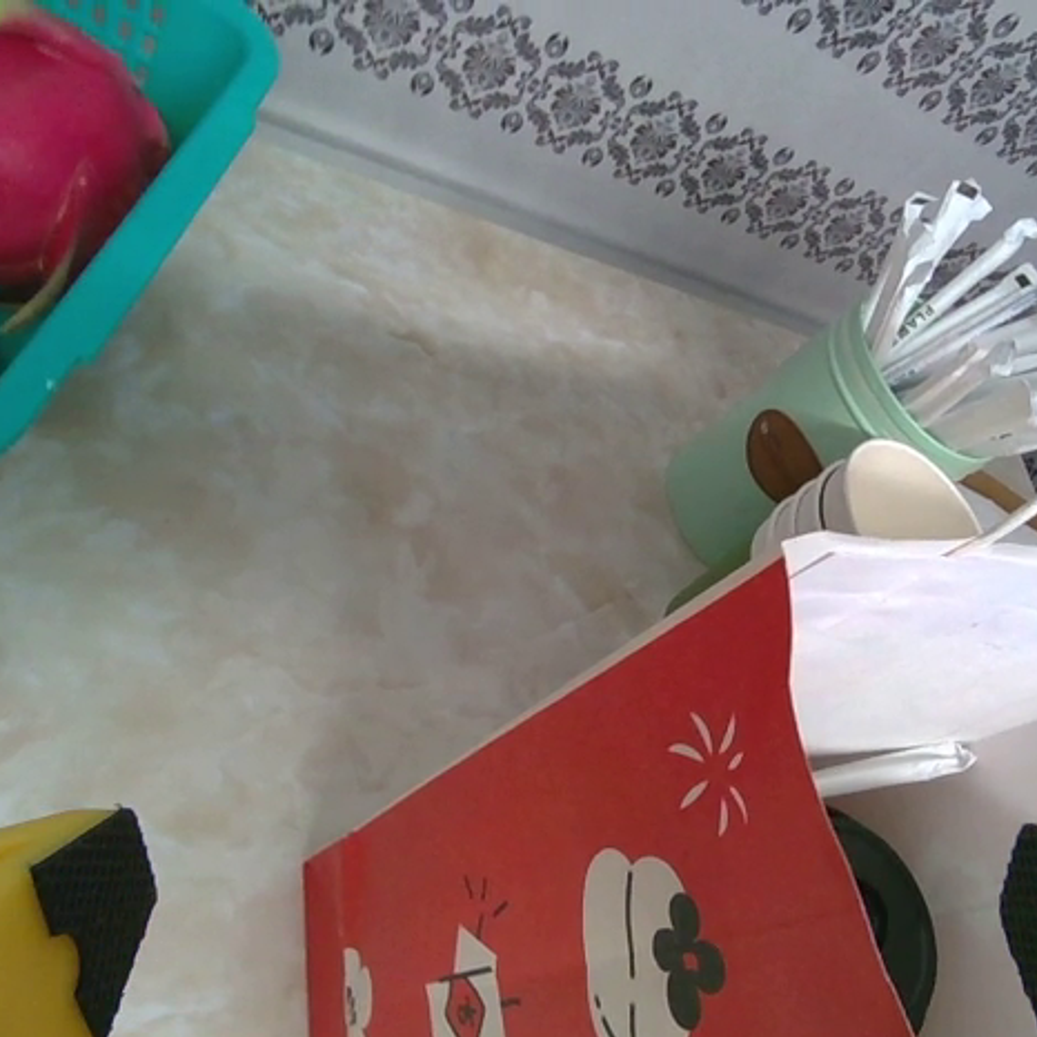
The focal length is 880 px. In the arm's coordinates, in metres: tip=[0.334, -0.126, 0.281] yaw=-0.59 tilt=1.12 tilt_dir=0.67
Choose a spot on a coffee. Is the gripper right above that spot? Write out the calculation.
Coffee: pixel (891, 917)
Spot straight below the gripper: (138, 1015)
Offset right in the picture ≈ 0.218 m
Offset up in the picture ≈ 0.033 m
Picture right, in the arm's axes = (cos(yaw), sin(yaw)) = (cos(-0.59), sin(-0.59)) = (0.831, -0.556)
Picture up, in the arm's axes = (-sin(yaw), cos(yaw)) = (0.556, 0.831)
Move = offset right * picture right + offset up * picture up = 0.218 * (0.831, -0.556) + 0.033 * (0.556, 0.831) = (0.200, -0.094) m
Goal = tip + move = (0.334, -0.126) + (0.200, -0.094) = (0.534, -0.220) m
Length of the move = sqrt(0.200^2 + (-0.094)^2) = 0.221 m
Lined up (within 0.02 m)? 0.221 >= 0.02, so no
